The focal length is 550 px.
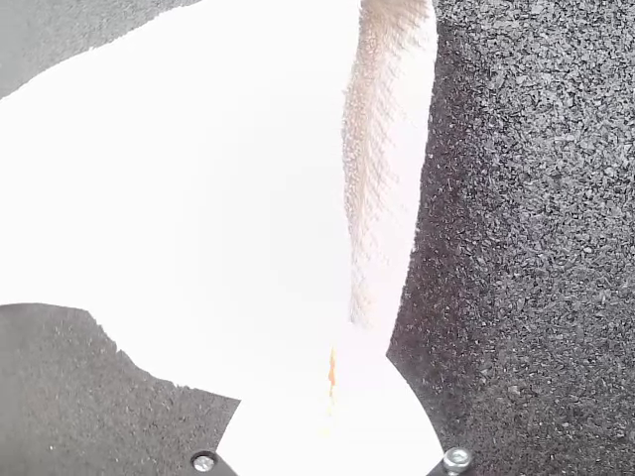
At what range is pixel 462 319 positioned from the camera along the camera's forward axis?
0.442 feet

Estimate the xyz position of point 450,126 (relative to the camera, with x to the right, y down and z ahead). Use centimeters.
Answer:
(3.3, -3.2, 13.9)

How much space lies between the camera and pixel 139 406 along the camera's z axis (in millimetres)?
213

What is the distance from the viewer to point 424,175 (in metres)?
0.14

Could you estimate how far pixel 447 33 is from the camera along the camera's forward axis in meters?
0.14

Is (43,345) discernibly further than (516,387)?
Yes

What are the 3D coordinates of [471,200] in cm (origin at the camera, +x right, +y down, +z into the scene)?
(3.7, -1.2, 13.5)

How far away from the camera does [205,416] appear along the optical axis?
0.19m

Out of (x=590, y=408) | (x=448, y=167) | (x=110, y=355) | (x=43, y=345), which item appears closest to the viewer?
(x=590, y=408)

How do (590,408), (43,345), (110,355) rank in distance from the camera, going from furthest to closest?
(43,345) → (110,355) → (590,408)

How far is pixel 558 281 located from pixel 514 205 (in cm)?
2.2

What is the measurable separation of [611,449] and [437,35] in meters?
0.12

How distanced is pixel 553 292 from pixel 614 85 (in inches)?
2.14

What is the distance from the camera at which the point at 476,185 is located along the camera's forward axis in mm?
134

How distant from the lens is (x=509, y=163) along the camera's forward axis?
0.425 feet

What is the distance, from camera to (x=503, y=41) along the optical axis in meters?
0.13

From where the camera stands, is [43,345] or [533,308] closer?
[533,308]

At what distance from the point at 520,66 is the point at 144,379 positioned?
0.18 meters

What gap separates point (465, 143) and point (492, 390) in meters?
0.06

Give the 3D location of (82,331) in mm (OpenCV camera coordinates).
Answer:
(-119, 41, 244)

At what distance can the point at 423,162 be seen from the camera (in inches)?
5.56

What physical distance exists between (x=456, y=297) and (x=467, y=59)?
64mm

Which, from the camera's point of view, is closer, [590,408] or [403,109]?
[590,408]
